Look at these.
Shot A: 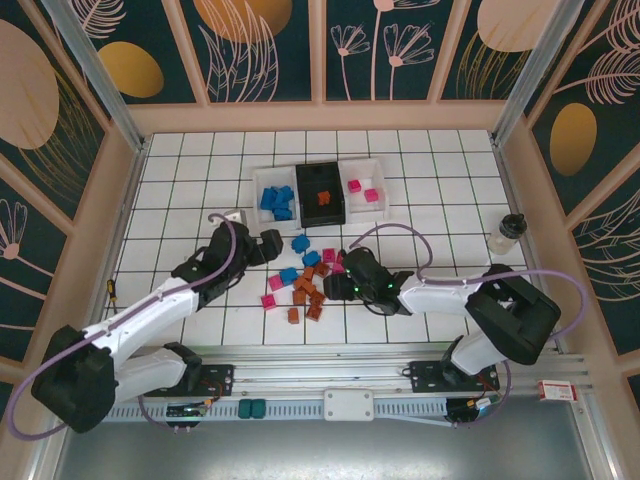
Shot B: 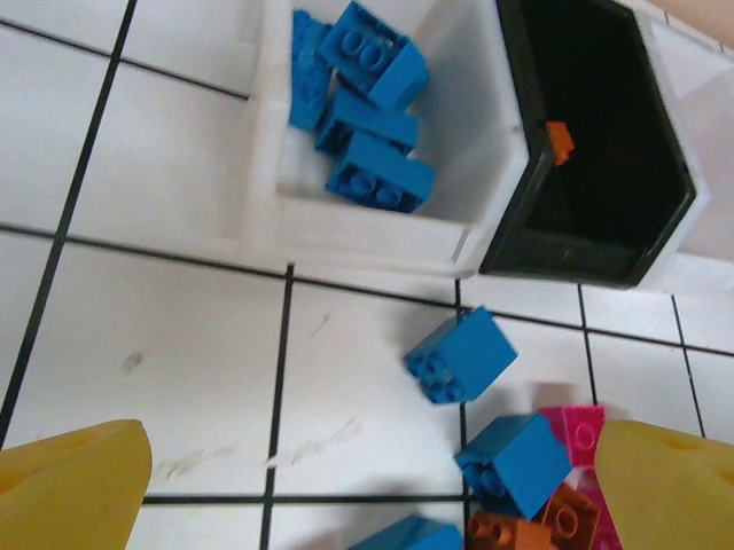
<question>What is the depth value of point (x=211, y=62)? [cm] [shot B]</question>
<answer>24.7 cm</answer>
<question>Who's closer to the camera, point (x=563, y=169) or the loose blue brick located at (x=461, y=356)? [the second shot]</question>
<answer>The loose blue brick located at (x=461, y=356)</answer>
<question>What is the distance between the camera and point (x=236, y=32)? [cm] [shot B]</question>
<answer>26.0 cm</answer>
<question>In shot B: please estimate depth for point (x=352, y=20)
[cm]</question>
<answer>23.0 cm</answer>
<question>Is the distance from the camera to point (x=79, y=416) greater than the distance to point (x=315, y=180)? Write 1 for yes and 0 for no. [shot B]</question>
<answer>0</answer>
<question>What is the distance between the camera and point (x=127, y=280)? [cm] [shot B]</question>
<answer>19.5 cm</answer>
